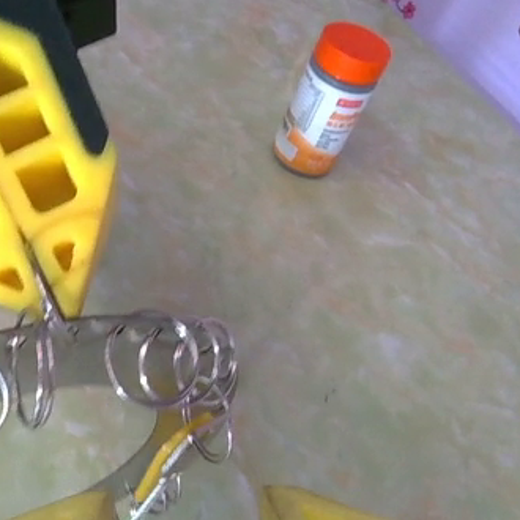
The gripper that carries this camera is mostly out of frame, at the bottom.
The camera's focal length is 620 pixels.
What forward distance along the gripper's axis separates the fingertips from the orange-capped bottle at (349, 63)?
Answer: 37.1cm or so.
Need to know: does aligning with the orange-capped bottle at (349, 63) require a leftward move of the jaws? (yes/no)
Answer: No.
